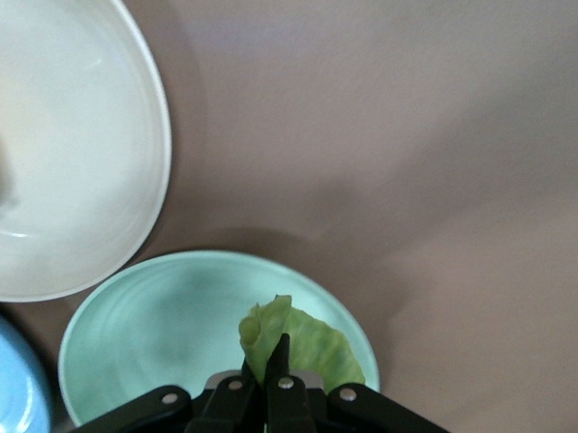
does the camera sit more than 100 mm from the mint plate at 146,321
Yes.

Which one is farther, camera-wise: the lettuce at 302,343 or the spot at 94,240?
spot at 94,240

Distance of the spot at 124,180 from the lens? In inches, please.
8.4

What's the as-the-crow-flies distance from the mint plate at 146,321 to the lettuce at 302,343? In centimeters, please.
13.9

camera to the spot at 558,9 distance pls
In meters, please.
0.178

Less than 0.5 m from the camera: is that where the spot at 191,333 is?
Yes.

